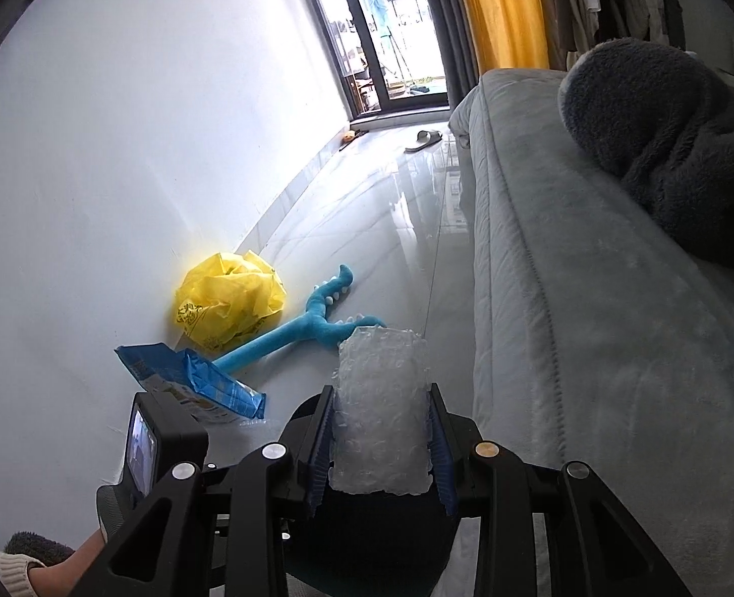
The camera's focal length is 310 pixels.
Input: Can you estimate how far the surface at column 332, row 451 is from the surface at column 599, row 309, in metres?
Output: approx 0.169m
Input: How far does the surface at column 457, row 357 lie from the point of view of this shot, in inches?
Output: 25.4in or so.
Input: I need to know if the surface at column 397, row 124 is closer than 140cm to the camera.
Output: No.
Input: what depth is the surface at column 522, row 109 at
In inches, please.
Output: 16.2in.
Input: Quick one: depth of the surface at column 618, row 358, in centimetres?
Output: Its depth is about 12.5cm.
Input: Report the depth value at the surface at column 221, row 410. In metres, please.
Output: Its depth is about 0.572m.
